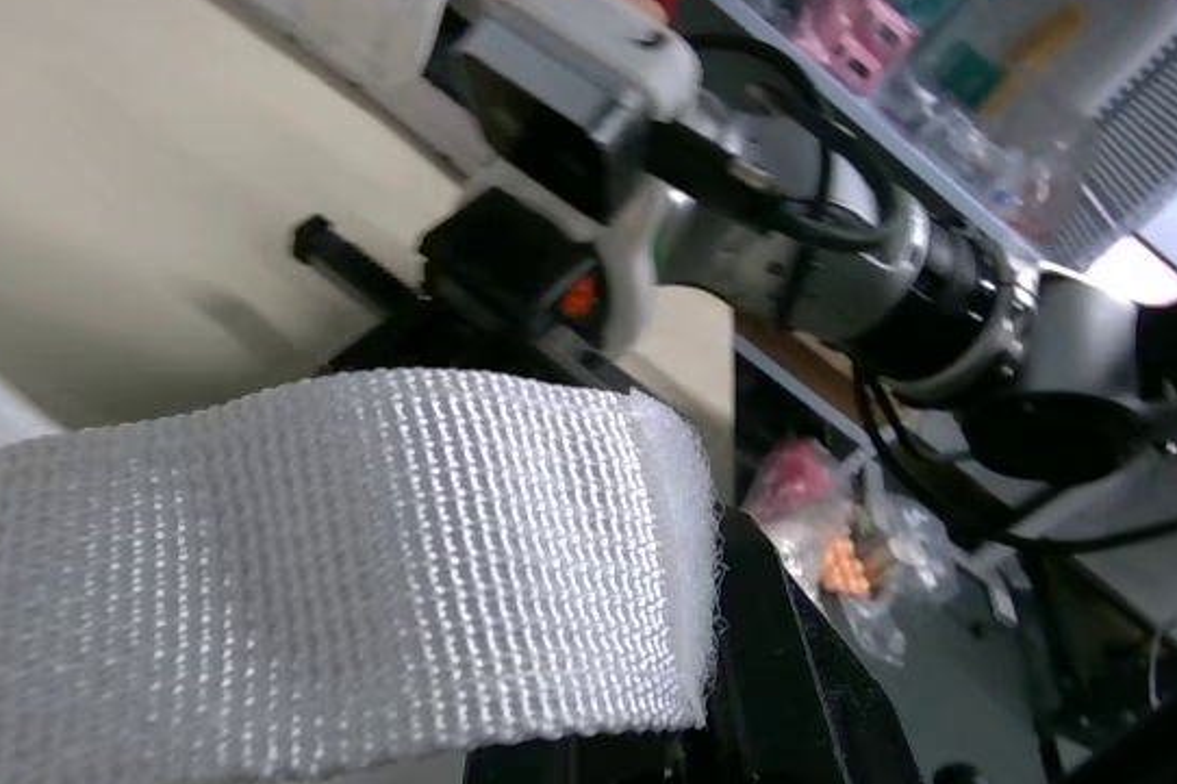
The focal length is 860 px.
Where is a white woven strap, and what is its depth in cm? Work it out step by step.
Position in the image: (350, 572)
Edge pixels: (245, 397), (310, 776)
Apparent size = √((310 − 245)² + (776 − 397)²) = 385 px
Actual size ≈ 2.5 cm
Depth = focal length × actual size ÷ apparent size = 860 × 2.5 ÷ 385 = 5.6 cm
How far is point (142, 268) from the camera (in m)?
0.235
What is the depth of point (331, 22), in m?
0.355
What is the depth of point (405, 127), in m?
0.377
